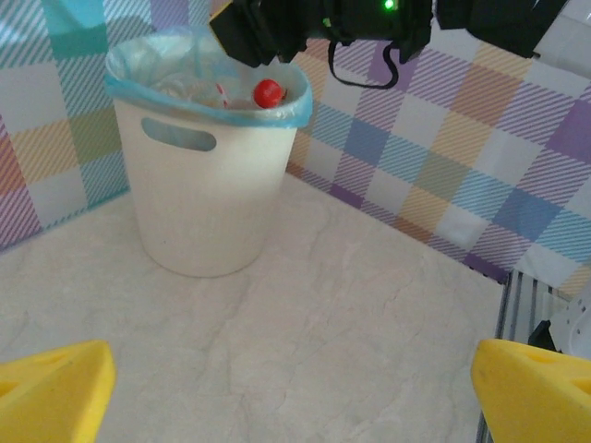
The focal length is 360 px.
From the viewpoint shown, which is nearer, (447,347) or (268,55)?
(268,55)

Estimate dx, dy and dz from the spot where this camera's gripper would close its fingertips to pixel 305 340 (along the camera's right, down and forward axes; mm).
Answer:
(21, 139, 443)

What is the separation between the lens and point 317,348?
0.53 m

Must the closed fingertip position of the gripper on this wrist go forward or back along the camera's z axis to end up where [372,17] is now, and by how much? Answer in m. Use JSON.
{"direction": "forward", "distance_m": 0.174}

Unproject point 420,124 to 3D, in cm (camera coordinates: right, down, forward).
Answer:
(26.2, -19.8, 72.6)

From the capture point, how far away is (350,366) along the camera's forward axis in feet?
1.70

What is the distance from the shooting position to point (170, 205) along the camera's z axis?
48.0 cm

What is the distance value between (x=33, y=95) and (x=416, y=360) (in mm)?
678

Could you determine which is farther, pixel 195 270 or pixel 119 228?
pixel 119 228

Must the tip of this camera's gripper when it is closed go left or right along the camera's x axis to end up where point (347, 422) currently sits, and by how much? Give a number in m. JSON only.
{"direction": "right", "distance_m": 0.072}

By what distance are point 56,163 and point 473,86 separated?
72.7 centimetres

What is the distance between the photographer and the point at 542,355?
0.260ft

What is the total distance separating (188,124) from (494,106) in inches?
21.55

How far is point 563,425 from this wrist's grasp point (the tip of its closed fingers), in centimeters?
5.6

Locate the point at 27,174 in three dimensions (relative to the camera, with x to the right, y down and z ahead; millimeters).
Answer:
(-405, -74, 553)

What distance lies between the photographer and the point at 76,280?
53.9 cm

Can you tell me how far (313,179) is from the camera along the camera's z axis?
932mm

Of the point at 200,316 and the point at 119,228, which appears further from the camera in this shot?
the point at 119,228

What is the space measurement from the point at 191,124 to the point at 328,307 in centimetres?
35.9

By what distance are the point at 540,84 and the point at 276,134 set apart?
1.548 feet

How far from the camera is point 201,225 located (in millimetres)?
501

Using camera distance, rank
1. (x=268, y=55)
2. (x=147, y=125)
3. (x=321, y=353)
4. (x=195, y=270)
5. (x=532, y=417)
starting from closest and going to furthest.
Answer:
(x=532, y=417) → (x=268, y=55) → (x=147, y=125) → (x=321, y=353) → (x=195, y=270)

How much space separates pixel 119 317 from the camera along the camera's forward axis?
508 mm

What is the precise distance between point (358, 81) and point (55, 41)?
1.752 feet

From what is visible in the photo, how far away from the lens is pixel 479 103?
652mm

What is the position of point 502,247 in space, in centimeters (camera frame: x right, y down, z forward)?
(44.5, 5.3, 75.3)

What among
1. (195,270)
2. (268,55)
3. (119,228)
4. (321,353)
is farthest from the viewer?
(119,228)
